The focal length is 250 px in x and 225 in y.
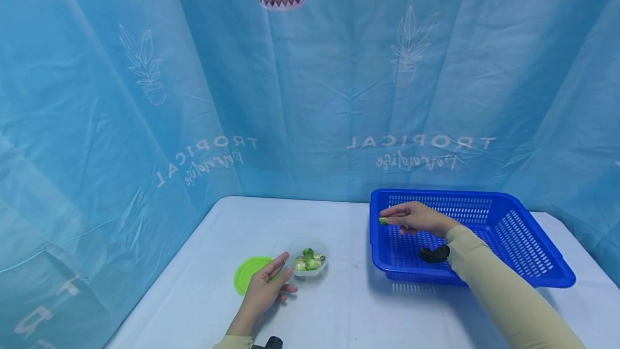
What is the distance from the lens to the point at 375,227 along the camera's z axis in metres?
0.565

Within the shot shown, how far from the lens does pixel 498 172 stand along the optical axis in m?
0.672

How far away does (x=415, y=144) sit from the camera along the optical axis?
2.250 ft

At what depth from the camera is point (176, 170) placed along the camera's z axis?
0.644 meters

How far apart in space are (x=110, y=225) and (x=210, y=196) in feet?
1.207

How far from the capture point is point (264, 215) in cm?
79.2

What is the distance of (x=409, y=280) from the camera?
0.560 m

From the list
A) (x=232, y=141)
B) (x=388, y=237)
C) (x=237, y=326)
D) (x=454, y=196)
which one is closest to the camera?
(x=237, y=326)

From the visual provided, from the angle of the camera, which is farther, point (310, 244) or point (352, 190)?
point (352, 190)

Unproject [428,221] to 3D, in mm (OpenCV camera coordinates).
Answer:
(244, 107, 512)

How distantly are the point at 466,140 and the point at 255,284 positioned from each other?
2.049ft

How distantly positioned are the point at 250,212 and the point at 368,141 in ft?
1.446

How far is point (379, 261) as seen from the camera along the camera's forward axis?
0.487m

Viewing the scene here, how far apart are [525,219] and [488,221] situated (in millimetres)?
101

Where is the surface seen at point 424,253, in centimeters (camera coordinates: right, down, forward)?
(23.0, 17.6, 50.0)

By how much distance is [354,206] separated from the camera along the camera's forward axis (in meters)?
0.800

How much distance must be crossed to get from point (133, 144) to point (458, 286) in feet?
2.470

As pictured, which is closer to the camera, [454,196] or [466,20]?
[466,20]

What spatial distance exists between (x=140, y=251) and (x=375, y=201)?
54.5 centimetres

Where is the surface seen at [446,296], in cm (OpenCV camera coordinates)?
(28.8, 28.6, 52.5)

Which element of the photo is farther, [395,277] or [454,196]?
[454,196]

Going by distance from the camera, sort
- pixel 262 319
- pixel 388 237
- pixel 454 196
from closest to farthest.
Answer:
pixel 262 319 < pixel 388 237 < pixel 454 196

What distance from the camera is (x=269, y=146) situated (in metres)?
0.716
